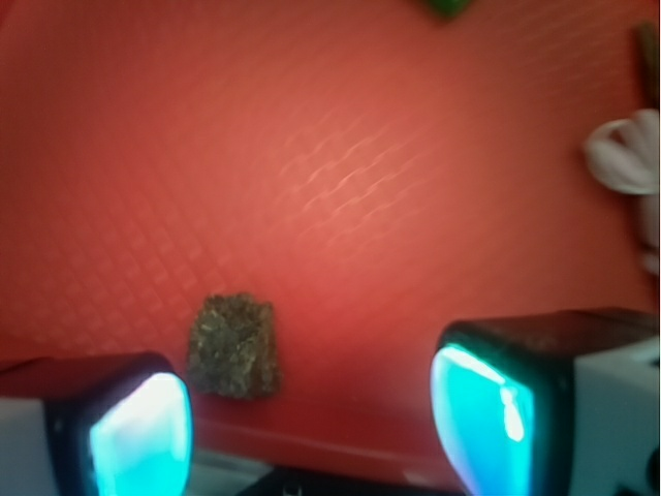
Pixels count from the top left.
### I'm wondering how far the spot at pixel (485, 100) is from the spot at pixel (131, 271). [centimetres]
15.5

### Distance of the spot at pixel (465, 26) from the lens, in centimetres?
13.7

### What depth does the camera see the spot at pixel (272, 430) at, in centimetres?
10.9

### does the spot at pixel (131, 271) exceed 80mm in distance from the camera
yes

